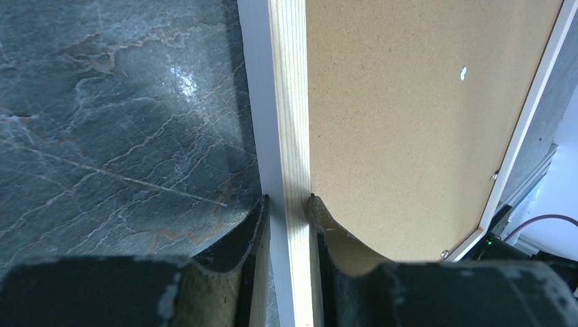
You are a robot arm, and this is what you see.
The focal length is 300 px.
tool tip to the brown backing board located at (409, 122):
106 mm
